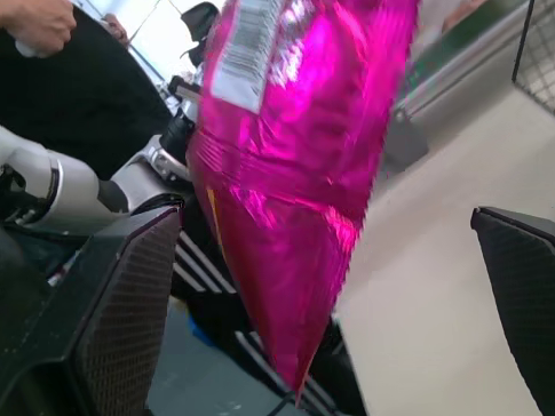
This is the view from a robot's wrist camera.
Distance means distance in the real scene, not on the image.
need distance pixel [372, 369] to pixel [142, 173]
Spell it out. twenty-seven centimetres
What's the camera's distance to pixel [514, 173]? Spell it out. thirty-nine centimetres
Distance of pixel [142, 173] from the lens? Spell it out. forty-four centimetres
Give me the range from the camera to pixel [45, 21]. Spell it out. seventy-one centimetres
